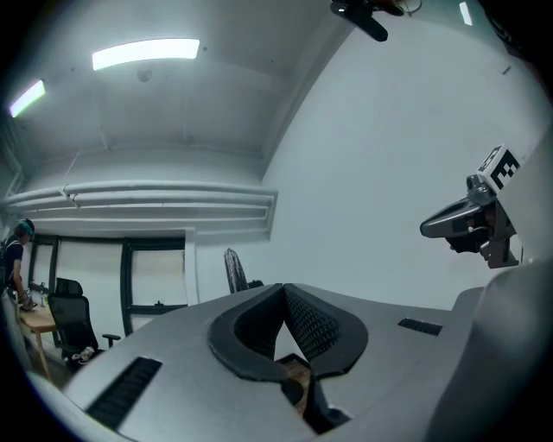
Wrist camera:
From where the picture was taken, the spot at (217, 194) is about 1.32 m away.
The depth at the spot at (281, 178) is 1.46 m.
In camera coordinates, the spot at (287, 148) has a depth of 1.32 m.
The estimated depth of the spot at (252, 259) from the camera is 1.58 m.
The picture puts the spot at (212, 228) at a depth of 1.53 m.
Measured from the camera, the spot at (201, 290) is 1.19 m away.
